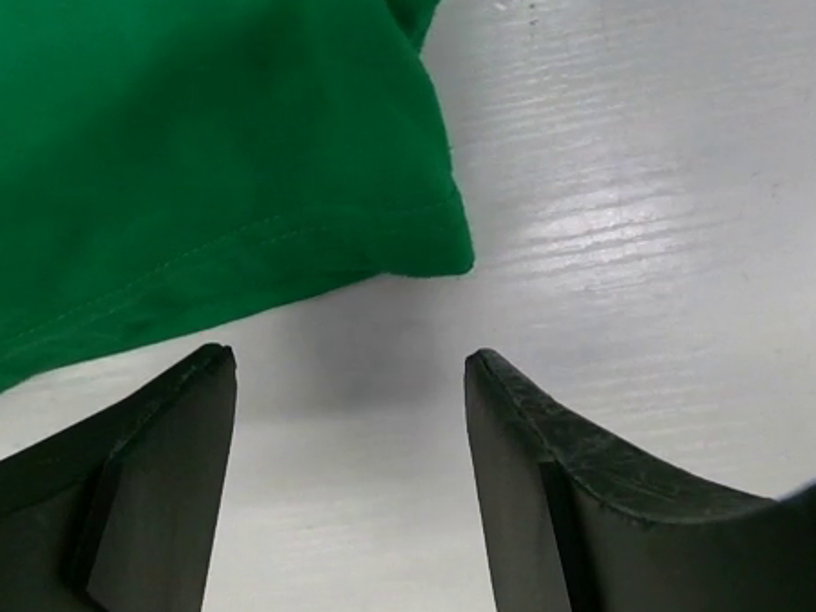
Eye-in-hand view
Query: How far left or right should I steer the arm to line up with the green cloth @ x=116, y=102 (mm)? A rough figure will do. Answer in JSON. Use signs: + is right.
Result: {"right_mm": -40}
